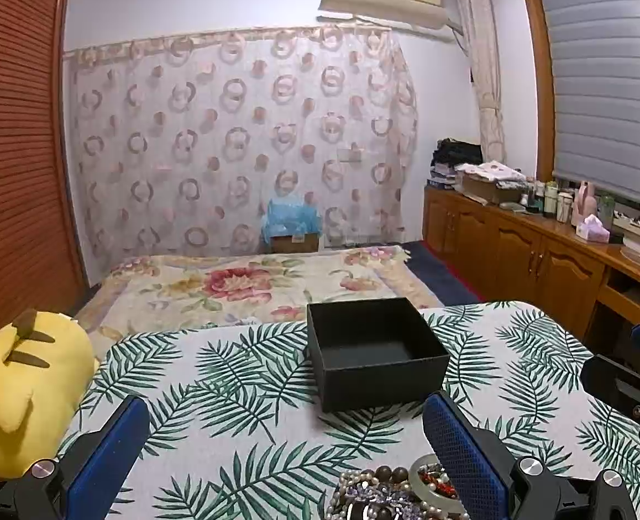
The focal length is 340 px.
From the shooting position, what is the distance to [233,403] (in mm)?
317

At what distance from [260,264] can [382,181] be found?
122.8 cm

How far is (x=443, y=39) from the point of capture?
2.064m

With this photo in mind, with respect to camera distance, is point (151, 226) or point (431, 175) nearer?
point (151, 226)

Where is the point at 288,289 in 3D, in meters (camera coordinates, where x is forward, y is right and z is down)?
(1.254, -0.117, 0.108)

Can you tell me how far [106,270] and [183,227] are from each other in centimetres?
65.9

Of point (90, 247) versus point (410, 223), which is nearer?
point (90, 247)

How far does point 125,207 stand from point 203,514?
2.207 m

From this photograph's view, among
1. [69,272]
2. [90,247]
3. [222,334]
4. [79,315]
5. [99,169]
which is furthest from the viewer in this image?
[90,247]

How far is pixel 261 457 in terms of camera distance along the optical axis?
0.836 feet

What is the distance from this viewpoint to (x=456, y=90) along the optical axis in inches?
86.20

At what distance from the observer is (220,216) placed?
2152 mm

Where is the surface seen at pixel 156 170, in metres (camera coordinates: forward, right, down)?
(1.954, -1.026, -0.602)

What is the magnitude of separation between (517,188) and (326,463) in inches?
74.16

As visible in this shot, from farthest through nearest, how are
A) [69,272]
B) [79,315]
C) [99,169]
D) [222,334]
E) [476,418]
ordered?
[99,169], [69,272], [79,315], [222,334], [476,418]

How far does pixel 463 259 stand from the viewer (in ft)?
6.552

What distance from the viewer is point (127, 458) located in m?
0.078

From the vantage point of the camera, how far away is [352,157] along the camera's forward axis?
2.217m

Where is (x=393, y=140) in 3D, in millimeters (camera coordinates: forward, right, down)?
(2213, 516, -831)

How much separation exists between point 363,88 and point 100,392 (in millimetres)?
2267

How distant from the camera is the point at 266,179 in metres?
2.167

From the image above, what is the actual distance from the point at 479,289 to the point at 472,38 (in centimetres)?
172.3

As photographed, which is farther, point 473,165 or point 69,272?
point 473,165
